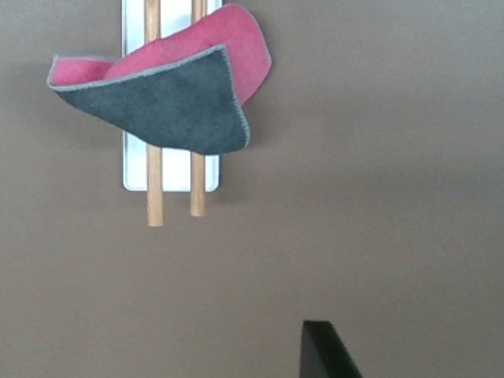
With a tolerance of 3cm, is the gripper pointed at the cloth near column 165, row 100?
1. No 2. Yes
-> 1
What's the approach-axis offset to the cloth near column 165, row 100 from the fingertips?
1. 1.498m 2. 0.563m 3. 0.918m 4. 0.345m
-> 4
